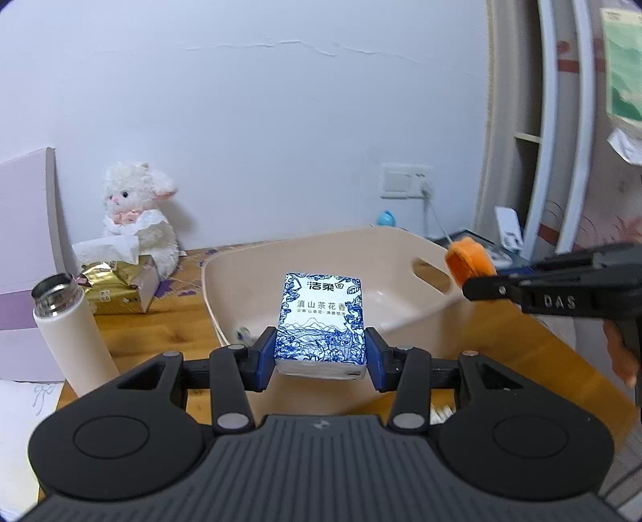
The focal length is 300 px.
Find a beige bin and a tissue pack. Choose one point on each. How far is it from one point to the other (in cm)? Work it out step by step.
Beige bin: at (395, 257), depth ≈ 45.7 cm
Tissue pack: at (321, 321), depth ≈ 15.0 cm
Offset across the image ≈ 12.2 cm
Depth offset = 45.7 - 15.0 = 30.7 cm
Straight-line distance = √(offset across the image² + depth offset²) = √(12.2² + 30.7²) = 33.0 cm
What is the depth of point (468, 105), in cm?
72.4
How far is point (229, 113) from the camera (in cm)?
54.6
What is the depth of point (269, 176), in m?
0.637
